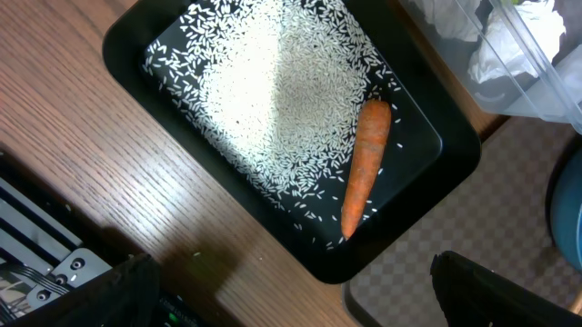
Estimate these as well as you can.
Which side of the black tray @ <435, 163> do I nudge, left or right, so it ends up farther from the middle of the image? left
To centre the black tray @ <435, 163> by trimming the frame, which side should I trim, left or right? left
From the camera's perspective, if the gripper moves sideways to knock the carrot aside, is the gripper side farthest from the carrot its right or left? left
